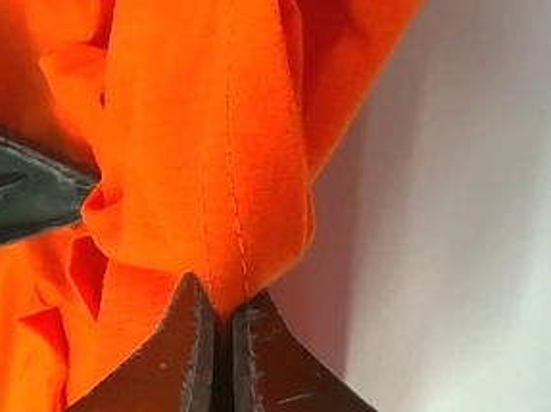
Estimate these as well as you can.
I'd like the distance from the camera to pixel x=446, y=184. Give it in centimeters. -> 20.0 cm
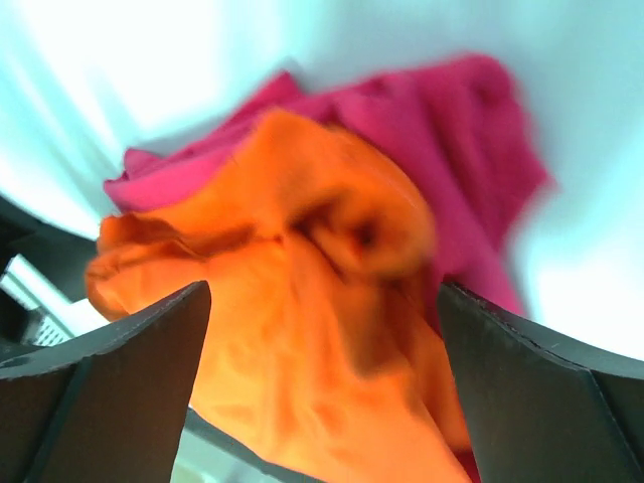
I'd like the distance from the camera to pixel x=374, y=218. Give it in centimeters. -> 13.7 cm
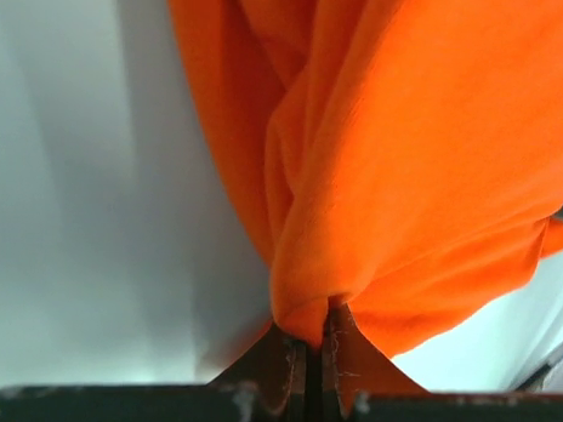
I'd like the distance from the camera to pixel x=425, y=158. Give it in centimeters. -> 12.9 cm
